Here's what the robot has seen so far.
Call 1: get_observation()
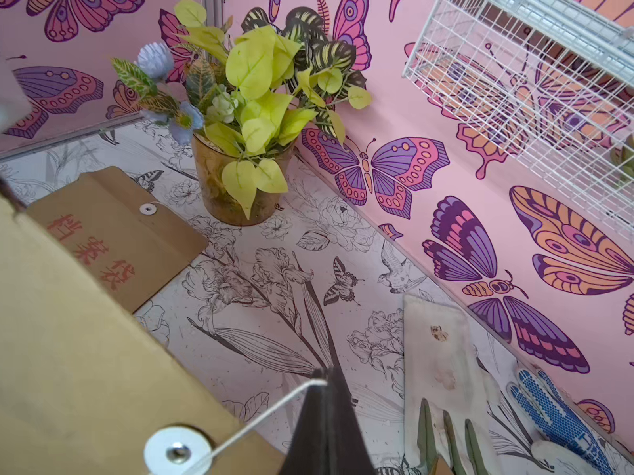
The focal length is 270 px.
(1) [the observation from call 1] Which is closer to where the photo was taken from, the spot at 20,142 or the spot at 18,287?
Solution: the spot at 18,287
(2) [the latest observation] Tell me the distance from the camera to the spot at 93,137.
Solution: 20.4 inches
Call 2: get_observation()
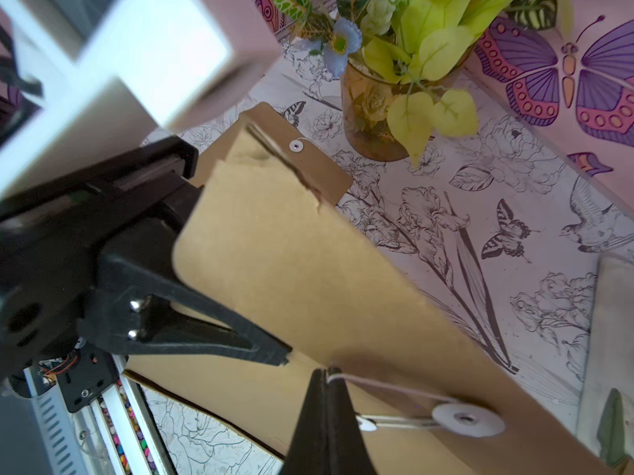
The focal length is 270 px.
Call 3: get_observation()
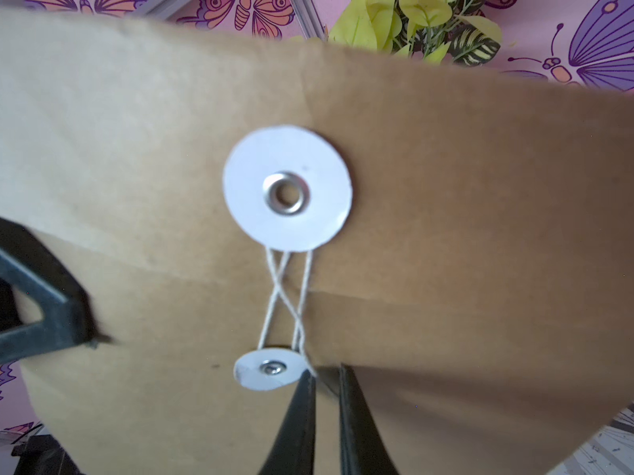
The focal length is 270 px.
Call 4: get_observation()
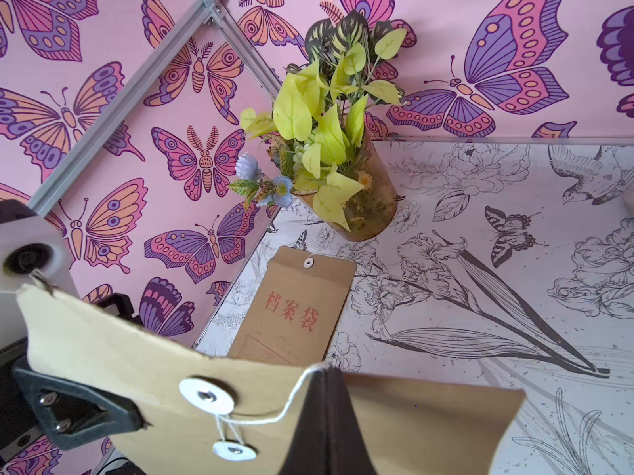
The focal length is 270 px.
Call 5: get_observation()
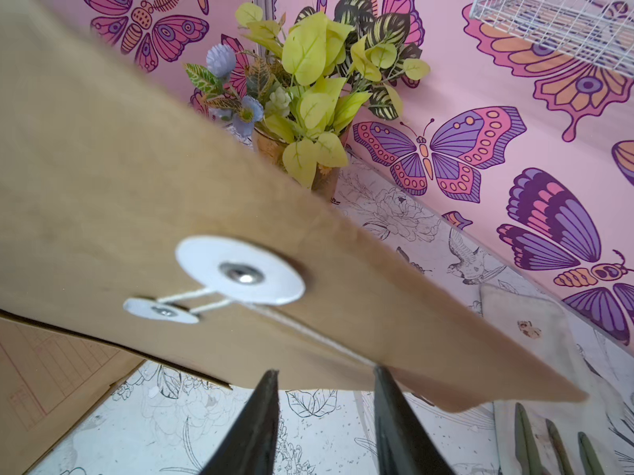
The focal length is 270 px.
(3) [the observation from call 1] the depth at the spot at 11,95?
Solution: 4.1 inches
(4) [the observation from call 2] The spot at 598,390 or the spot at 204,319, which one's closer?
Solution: the spot at 204,319
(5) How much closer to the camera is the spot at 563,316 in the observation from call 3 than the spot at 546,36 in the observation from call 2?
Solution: 11.5 inches
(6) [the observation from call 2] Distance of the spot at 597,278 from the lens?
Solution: 14.0 inches
